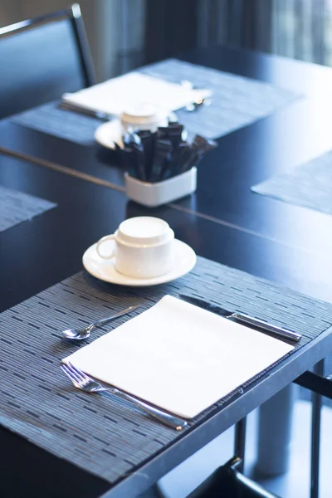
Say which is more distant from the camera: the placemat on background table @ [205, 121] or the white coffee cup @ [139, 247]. the placemat on background table
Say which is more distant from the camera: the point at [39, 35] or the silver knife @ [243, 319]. the point at [39, 35]
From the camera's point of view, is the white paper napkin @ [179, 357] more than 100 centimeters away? yes
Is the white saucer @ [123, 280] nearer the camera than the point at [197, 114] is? yes
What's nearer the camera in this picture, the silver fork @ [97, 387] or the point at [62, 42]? the silver fork @ [97, 387]
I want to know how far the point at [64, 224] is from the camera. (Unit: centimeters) around 196.9 centimeters
